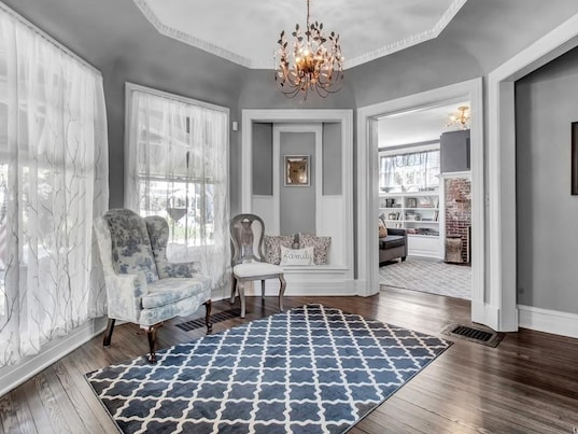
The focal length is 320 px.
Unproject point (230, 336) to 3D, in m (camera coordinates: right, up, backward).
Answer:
(-0.54, -1.10, -3.00)

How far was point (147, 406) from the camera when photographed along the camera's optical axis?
194 centimetres

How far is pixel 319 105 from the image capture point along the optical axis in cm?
435

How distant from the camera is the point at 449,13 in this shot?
114 inches

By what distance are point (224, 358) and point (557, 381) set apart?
2.34 metres

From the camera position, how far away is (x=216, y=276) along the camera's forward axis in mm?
4098

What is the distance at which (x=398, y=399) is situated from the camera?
2.00 m

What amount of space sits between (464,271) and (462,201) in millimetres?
1834

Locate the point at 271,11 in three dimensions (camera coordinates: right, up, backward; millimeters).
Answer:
(-156, 1867, -2945)

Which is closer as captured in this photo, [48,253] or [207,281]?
[48,253]

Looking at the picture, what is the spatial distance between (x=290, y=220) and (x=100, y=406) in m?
3.27

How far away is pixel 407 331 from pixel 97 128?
136 inches

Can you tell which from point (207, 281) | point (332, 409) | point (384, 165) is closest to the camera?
point (332, 409)

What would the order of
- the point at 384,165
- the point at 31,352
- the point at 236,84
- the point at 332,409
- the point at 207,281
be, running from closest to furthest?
the point at 332,409 < the point at 31,352 < the point at 207,281 < the point at 236,84 < the point at 384,165

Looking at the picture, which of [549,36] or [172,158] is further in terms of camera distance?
[172,158]

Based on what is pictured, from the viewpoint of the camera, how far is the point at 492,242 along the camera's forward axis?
3167mm

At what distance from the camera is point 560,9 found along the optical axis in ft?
7.43

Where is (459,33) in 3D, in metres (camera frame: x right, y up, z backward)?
(1.62, 1.75, -3.07)

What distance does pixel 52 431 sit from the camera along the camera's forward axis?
1.72m

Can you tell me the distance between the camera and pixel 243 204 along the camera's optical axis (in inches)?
171

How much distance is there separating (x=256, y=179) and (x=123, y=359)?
2744mm

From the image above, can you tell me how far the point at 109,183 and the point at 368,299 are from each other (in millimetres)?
3270

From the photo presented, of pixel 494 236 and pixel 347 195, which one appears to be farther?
pixel 347 195
